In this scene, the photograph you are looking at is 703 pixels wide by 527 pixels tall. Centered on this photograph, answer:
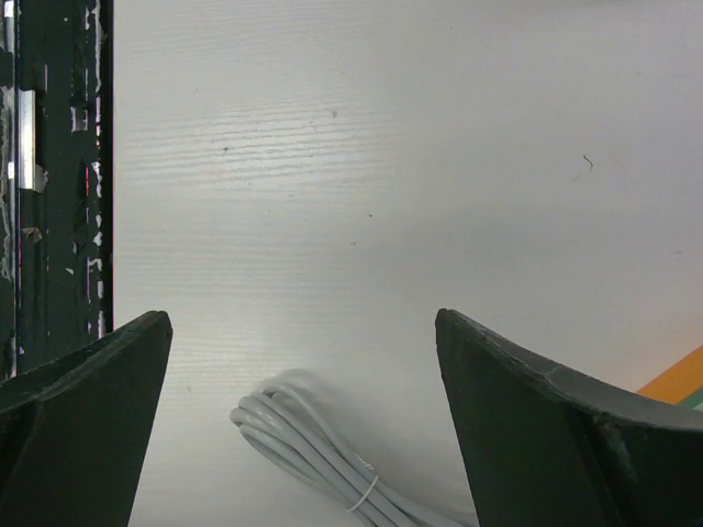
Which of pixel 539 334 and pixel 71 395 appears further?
pixel 539 334

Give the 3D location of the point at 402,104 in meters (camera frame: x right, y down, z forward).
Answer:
(0.032, -0.101, 0.307)

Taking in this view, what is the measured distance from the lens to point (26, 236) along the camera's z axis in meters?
0.30

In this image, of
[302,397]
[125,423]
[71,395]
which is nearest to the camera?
[71,395]

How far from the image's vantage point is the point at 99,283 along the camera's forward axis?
0.30 metres

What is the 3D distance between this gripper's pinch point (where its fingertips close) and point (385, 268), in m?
0.16

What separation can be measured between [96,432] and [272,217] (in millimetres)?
221

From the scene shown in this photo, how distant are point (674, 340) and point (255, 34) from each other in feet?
1.06

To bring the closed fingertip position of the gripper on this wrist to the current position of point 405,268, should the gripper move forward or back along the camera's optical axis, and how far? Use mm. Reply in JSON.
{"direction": "forward", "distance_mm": 154}

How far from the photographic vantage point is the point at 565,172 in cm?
30.5

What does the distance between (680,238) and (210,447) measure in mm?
317

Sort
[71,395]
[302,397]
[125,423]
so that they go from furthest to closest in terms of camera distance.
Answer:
[302,397] > [125,423] > [71,395]

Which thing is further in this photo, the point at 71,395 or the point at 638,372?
the point at 638,372

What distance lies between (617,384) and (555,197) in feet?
0.39

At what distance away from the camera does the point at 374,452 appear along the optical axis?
29.8 cm

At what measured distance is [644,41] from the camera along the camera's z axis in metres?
0.31

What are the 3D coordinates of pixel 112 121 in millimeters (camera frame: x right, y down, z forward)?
(-162, -97, 308)

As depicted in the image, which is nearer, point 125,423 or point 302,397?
point 125,423

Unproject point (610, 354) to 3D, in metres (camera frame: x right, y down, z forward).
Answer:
(0.155, 0.055, 0.300)

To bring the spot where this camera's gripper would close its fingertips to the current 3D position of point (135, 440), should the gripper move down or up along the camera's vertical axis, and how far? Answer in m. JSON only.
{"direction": "down", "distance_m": 0.027}

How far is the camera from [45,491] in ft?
0.24

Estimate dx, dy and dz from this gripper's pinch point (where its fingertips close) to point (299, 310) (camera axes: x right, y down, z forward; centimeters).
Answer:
(-1.7, 1.3, 15.3)

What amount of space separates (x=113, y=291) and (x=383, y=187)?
0.19m

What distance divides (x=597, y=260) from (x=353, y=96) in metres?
0.18

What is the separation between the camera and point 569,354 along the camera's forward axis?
0.985ft

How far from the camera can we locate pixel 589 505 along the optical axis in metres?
0.07

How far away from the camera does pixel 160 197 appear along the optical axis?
30.5cm
